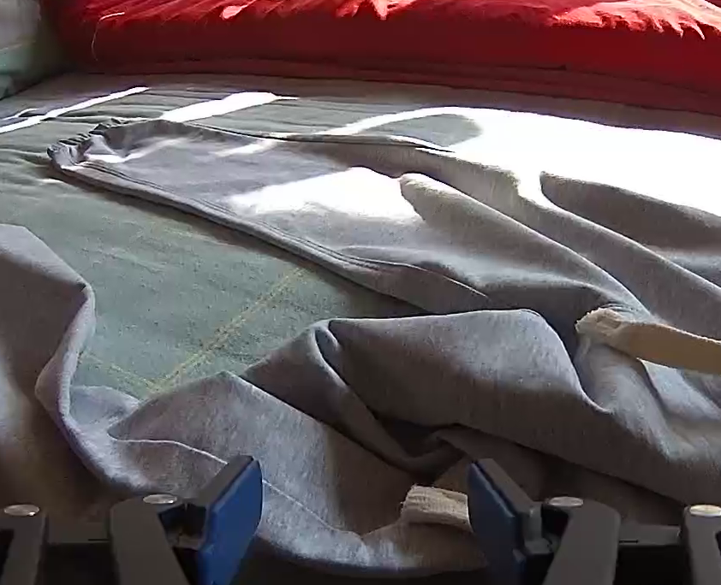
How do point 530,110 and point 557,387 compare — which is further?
point 530,110

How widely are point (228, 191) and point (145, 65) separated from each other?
0.70 m

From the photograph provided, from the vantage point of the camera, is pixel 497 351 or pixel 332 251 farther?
pixel 332 251

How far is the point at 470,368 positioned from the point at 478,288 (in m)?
0.12

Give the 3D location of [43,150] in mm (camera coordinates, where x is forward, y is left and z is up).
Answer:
(729, 403, 186)

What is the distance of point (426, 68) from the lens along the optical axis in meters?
0.87

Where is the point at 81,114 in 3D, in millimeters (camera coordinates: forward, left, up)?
(885, 425, 277)

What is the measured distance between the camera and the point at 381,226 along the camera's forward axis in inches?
18.36

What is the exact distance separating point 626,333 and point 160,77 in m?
1.01

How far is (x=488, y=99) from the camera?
2.569 ft

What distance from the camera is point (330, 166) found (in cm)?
59.7

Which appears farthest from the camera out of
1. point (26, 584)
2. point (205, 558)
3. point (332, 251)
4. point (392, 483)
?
point (332, 251)

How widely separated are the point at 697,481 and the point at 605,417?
0.146ft

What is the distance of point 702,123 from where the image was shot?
694 millimetres

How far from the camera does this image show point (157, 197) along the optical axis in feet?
1.77

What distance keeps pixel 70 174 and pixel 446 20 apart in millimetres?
540

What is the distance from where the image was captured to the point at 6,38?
3.638ft

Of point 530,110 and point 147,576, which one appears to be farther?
point 530,110

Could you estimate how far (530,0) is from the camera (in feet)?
2.79

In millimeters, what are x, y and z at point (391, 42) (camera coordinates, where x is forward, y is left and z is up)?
(875, -44, 363)

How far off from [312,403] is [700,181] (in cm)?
48.3

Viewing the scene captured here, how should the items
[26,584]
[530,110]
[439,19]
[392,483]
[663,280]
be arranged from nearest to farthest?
1. [26,584]
2. [392,483]
3. [663,280]
4. [530,110]
5. [439,19]

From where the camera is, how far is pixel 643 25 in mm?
726
